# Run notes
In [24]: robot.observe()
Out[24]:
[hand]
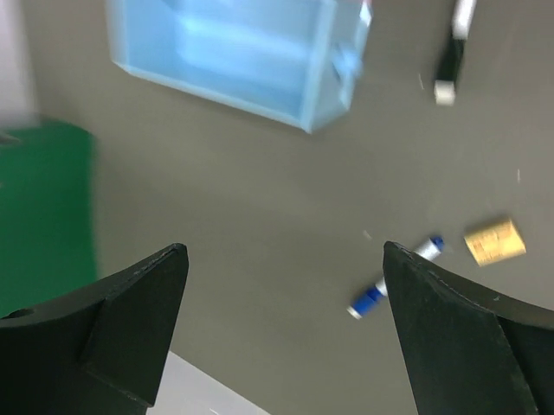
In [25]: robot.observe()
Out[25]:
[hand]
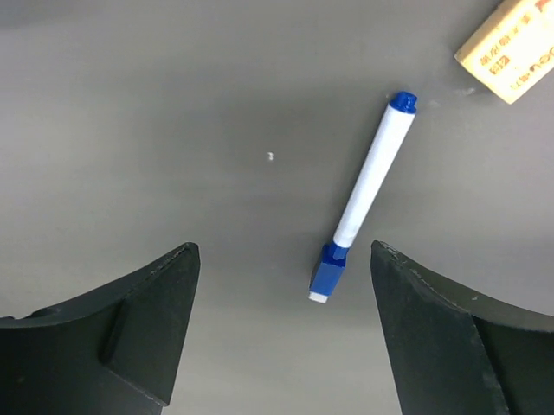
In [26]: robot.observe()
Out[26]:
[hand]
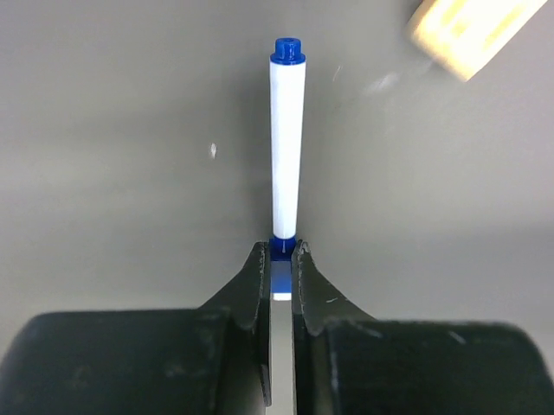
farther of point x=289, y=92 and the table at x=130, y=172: The table at x=130, y=172
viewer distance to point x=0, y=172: 14.9 cm
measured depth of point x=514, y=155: 12.0 cm
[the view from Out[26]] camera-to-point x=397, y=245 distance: 15.1 cm
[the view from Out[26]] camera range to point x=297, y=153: 10.8 cm
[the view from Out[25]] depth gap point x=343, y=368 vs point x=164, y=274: 12.7 cm
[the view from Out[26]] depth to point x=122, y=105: 12.4 cm
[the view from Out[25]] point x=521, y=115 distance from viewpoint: 11.9 cm
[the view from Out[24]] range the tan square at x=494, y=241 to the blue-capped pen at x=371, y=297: 11.5 cm
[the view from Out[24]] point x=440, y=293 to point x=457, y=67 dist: 18.8 cm
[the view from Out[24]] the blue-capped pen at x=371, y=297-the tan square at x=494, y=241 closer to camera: The tan square
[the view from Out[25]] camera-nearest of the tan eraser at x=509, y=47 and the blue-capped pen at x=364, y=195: The tan eraser
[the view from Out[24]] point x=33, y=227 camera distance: 39.8 cm
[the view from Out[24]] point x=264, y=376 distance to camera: 44.2 cm
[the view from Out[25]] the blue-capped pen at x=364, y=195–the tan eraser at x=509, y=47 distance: 6.8 cm
